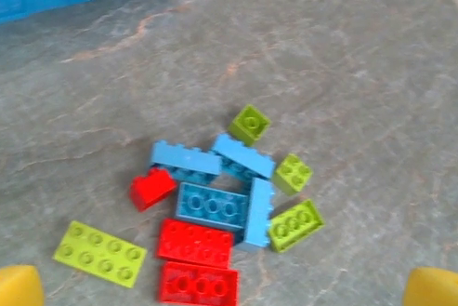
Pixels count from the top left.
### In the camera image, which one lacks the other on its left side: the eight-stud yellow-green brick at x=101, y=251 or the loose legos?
the eight-stud yellow-green brick

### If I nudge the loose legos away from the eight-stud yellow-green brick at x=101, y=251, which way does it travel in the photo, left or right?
right

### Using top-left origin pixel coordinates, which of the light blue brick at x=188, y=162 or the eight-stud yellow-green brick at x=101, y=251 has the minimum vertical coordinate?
the light blue brick

